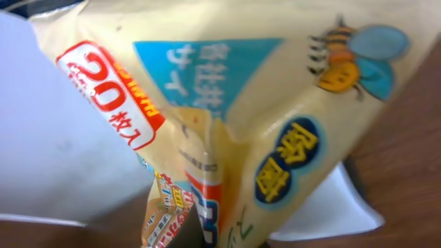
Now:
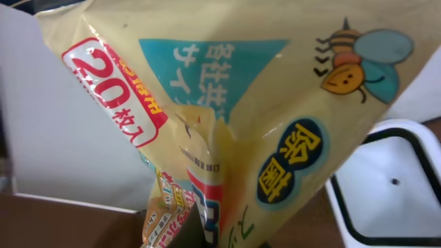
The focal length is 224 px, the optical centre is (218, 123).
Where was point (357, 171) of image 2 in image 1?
hidden
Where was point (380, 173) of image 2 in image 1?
hidden
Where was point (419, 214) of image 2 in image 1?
hidden
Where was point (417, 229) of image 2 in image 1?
hidden
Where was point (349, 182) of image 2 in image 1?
hidden
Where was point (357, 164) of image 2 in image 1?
hidden
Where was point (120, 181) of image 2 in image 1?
[52, 185]
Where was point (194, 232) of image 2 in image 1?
on the gripper
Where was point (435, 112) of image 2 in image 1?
hidden
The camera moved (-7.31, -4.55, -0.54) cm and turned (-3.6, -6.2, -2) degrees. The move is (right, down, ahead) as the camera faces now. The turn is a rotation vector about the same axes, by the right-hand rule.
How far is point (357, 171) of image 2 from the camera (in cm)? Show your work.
Same point in image 1: hidden, so can't triangulate
Depth by eye ≈ 18.5 cm
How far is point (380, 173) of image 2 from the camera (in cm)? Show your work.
Same point in image 1: hidden, so can't triangulate
Depth by eye ≈ 17.3 cm
